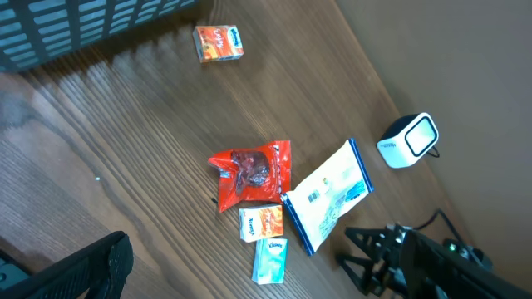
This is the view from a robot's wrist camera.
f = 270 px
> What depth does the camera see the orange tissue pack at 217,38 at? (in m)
The camera is 0.436 meters from the orange tissue pack at 217,38.
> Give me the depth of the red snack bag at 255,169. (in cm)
The red snack bag at 255,169 sits about 42.6 centimeters away.
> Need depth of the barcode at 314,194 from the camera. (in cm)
The barcode at 314,194 sits about 51.1 centimeters away.
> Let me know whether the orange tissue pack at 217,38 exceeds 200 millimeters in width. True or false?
false
